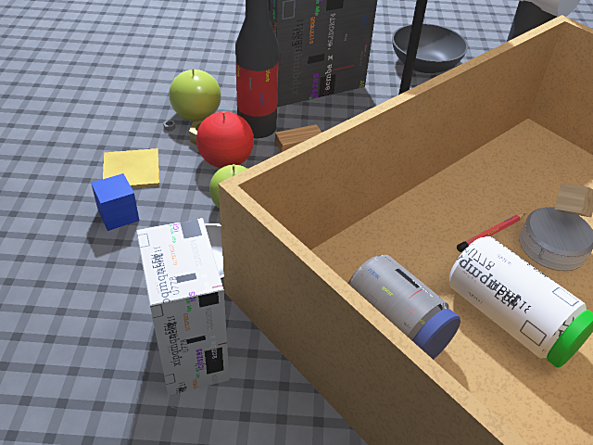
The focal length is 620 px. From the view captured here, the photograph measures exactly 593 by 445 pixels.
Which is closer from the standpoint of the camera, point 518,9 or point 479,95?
point 479,95

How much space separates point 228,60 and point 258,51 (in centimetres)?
26.7

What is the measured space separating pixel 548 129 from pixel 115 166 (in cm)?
66.3

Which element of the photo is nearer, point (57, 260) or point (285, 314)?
point (285, 314)

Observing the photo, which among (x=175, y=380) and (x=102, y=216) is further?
(x=102, y=216)

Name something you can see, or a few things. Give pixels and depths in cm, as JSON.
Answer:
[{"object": "can", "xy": [556, 239], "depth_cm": 75.1}, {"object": "block", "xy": [115, 201], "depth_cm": 75.4}, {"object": "bowl", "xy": [431, 47], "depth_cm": 112.2}, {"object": "pencil", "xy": [490, 231], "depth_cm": 79.1}]

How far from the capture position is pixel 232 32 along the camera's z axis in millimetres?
1148

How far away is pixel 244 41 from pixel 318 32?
0.485 ft

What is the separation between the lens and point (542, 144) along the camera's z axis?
3.096 ft

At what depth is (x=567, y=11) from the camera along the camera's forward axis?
3.079 feet

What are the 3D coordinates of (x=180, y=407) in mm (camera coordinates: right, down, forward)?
(-116, 184, 614)

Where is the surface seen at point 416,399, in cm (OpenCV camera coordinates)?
(9.5, 13.9, 48.6)

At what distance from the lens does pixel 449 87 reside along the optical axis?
0.76m

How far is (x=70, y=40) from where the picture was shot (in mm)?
1103

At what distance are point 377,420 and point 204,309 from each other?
18.6 centimetres

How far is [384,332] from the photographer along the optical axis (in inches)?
19.04

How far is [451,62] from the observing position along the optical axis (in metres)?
1.03

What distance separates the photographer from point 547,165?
907 millimetres
